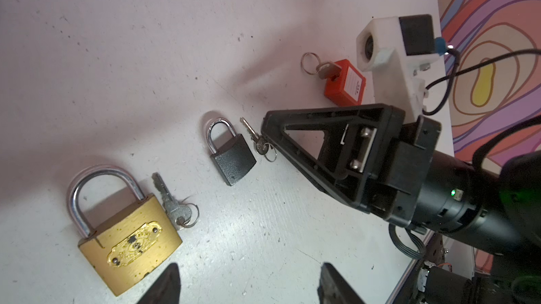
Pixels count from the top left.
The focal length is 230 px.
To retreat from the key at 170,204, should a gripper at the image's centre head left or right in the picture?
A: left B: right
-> B
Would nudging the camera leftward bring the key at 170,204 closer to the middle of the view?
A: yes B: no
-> A
